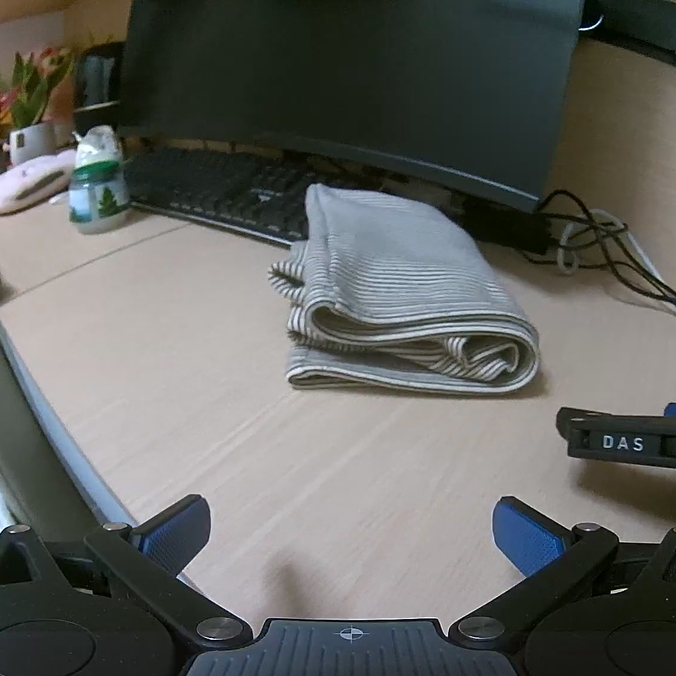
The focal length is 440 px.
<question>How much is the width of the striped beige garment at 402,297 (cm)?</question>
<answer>15.7 centimetres</answer>
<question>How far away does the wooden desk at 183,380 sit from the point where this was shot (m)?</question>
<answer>0.269 metres</answer>
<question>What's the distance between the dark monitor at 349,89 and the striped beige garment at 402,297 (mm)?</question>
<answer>265 millimetres</answer>
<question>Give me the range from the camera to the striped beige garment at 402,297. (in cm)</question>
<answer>26.4 centimetres</answer>
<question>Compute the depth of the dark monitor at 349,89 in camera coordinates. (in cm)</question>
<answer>36.3 centimetres</answer>
